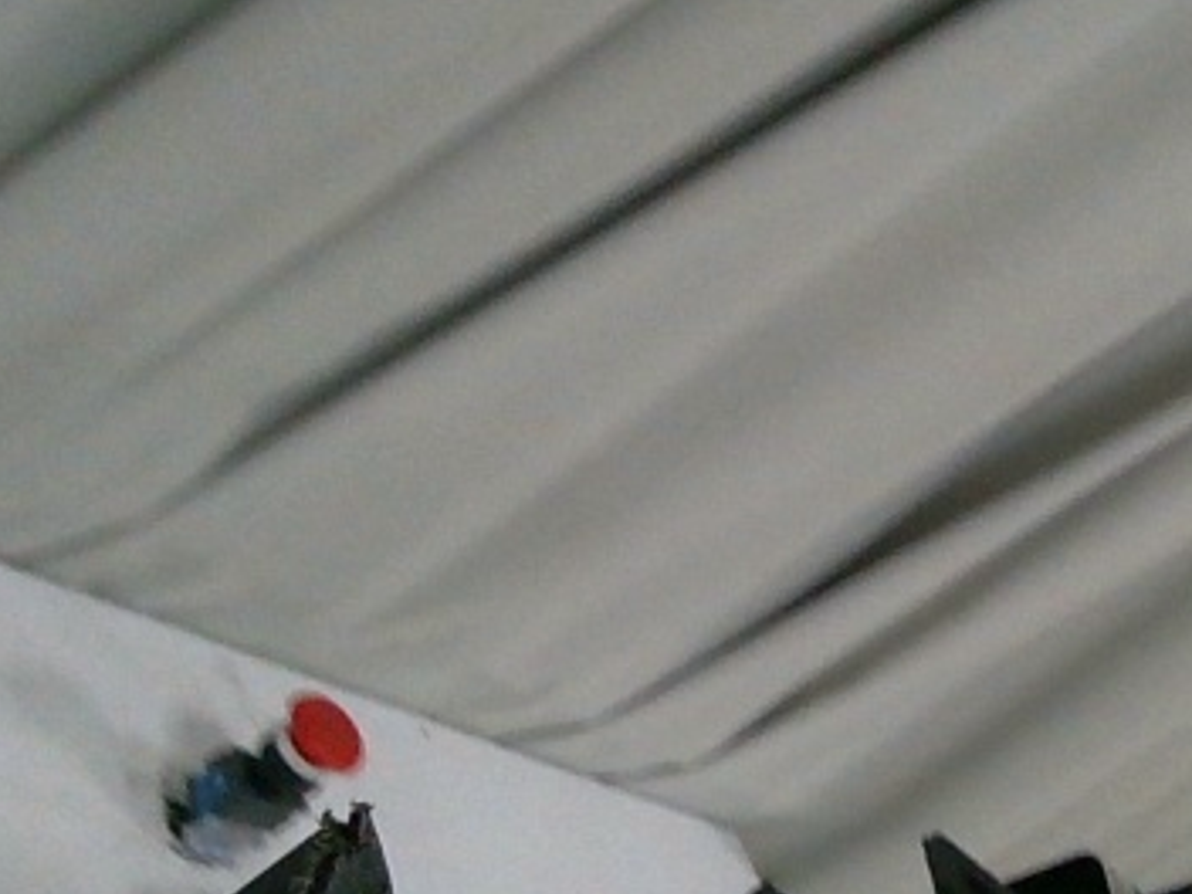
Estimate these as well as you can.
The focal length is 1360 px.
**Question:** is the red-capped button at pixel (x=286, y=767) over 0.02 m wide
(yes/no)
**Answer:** Yes.

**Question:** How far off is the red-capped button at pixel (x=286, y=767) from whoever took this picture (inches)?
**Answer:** Approximately 21.1 in.

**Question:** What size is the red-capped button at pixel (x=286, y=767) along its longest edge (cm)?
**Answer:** Approximately 8.2 cm.

